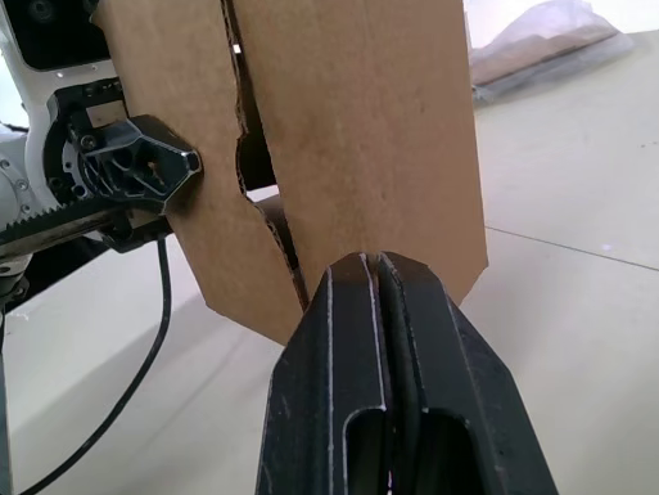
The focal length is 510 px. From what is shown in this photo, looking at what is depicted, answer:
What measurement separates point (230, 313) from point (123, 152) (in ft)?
0.210

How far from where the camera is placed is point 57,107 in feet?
0.575

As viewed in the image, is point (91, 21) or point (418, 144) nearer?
point (418, 144)

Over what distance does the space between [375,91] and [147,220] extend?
0.115 m

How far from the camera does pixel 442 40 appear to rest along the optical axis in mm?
127

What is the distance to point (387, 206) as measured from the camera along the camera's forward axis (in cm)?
11.1

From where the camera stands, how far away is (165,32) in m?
0.128

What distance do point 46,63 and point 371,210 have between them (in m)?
0.138

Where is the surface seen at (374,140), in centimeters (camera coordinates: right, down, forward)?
(0.9, -2.2, 10.5)

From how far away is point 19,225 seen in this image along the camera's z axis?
0.161 m

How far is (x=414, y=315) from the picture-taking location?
0.070 meters

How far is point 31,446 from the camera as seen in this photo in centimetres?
41.4

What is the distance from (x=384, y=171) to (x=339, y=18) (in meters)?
0.032

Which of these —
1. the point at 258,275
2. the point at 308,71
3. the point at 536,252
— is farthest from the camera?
the point at 536,252

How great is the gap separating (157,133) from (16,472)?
1.241 ft

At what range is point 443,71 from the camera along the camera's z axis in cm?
12.9

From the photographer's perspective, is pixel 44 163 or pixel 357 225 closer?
pixel 357 225

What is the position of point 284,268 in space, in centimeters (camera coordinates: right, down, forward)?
(-1.1, 0.5, 12.5)

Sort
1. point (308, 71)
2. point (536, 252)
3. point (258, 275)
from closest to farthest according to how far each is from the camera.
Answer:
point (308, 71), point (258, 275), point (536, 252)

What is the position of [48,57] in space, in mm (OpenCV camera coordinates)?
(-97, -65, 173)

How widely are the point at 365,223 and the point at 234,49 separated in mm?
45

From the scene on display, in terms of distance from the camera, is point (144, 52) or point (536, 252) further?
point (536, 252)

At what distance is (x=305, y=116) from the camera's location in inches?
3.99
